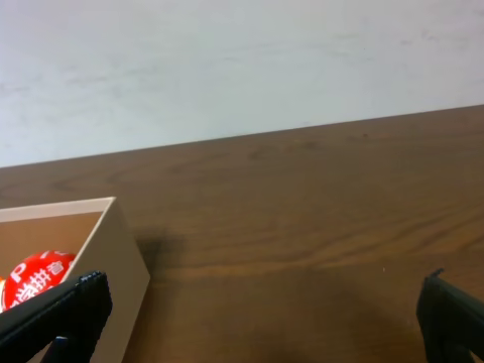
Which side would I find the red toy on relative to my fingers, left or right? Easy: left.
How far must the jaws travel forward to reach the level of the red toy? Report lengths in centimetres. Roughly 11.8 centimetres ahead of the tips.
